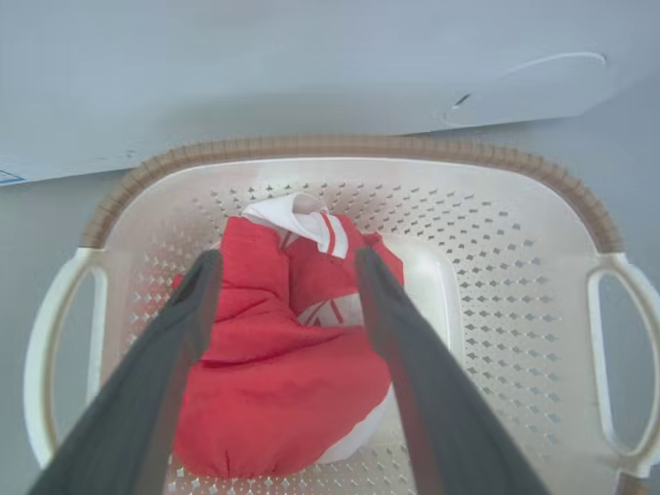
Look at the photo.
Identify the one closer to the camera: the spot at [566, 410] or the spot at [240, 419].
The spot at [240, 419]
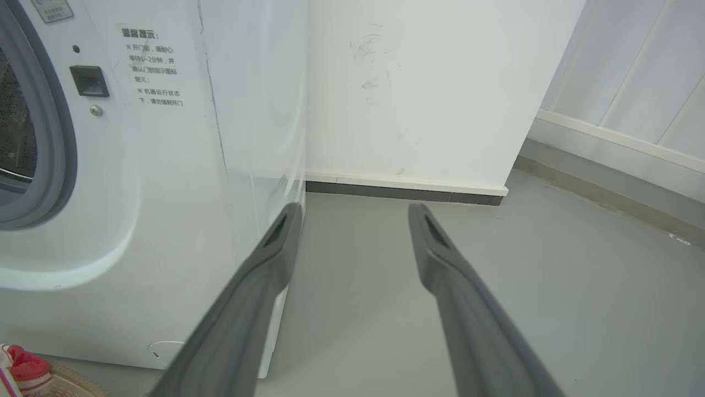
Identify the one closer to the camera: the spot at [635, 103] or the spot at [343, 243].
The spot at [343, 243]
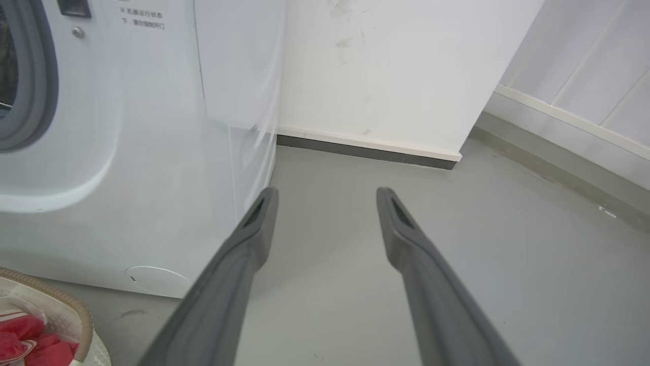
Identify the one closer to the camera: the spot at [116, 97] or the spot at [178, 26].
The spot at [178, 26]
